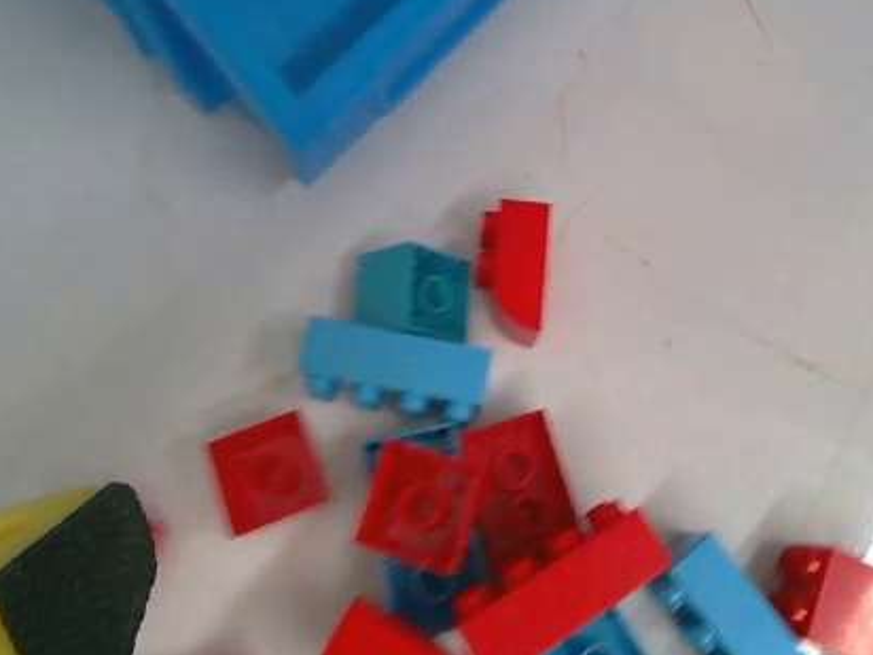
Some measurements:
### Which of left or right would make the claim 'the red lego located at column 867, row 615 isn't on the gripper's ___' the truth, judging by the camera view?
left

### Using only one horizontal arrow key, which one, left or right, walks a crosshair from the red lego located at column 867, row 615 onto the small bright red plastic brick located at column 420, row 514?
left

